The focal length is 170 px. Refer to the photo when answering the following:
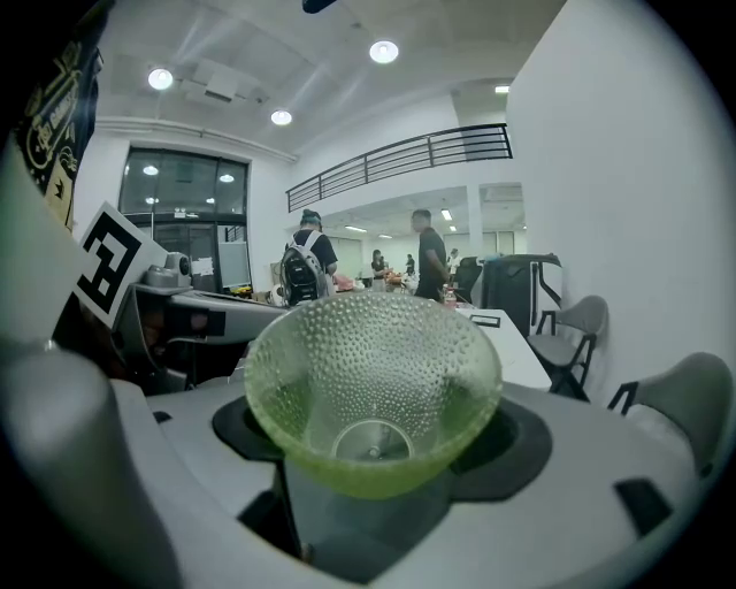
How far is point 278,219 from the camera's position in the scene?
514.3cm

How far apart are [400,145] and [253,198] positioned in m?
4.48

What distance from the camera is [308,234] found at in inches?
59.08

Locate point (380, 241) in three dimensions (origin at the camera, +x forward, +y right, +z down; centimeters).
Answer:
(766.4, 33.3, -235.1)

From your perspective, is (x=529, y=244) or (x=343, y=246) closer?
(x=529, y=244)

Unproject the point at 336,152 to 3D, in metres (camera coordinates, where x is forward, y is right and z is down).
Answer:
(4.038, -1.015, -3.933)

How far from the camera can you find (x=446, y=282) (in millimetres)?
1813

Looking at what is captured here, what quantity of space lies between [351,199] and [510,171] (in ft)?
11.01

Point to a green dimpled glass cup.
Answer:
[374,385]

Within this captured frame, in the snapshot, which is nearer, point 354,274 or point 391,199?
point 391,199

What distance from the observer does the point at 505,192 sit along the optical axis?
8.442 ft

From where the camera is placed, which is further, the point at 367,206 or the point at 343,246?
the point at 343,246

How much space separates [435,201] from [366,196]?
5.261 feet

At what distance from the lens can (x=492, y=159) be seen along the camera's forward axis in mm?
2233

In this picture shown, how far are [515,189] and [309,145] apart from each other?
5927 mm

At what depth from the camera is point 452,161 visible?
2664mm

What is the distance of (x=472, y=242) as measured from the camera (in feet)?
8.80

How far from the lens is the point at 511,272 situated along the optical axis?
4.132ft
